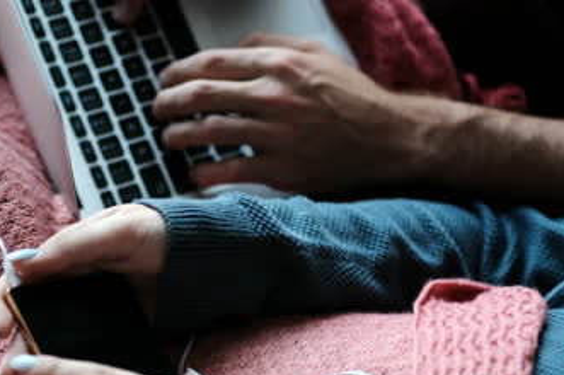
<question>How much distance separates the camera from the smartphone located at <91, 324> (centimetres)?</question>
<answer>62.2 cm</answer>
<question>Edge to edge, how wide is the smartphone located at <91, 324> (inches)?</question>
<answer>2.3 in</answer>
